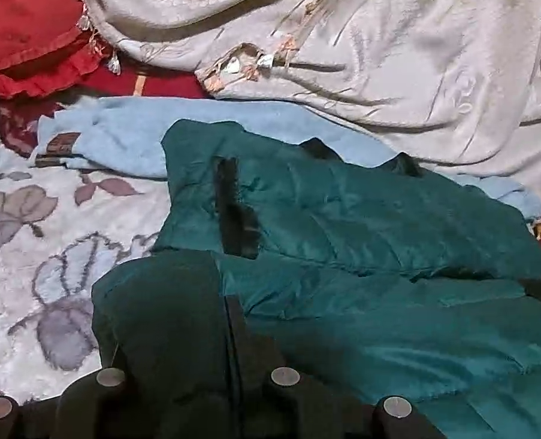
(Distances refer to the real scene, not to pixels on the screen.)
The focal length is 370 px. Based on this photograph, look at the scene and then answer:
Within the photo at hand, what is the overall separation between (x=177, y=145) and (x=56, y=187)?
0.15 metres

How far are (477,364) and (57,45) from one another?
1.974 feet

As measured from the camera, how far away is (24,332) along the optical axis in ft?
0.68

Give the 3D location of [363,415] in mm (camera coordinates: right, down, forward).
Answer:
(24, 46, 78)

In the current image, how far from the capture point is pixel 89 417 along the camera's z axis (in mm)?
62

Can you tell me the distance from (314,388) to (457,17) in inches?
27.53

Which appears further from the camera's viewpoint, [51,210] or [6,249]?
[51,210]

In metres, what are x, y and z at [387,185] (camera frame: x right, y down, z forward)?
(0.110, -0.031, 0.331)

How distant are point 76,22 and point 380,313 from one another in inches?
21.41

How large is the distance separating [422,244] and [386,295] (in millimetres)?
62

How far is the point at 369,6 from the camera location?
54.0 centimetres

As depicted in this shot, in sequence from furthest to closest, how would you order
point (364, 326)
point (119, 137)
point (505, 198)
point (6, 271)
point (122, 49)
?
1. point (505, 198)
2. point (122, 49)
3. point (119, 137)
4. point (6, 271)
5. point (364, 326)

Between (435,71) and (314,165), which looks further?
(435,71)

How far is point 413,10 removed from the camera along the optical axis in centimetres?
53.3

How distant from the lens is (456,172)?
0.59 meters

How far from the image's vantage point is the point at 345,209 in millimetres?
289

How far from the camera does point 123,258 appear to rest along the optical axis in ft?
0.92

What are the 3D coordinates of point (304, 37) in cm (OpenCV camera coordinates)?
(6.3, -27.8, 52.1)

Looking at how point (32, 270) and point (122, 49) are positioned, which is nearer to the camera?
point (32, 270)

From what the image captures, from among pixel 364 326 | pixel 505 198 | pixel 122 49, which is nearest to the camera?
pixel 364 326

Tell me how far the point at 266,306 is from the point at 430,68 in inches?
22.35

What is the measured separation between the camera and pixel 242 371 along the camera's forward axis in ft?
0.29

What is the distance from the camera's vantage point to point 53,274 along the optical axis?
0.25m
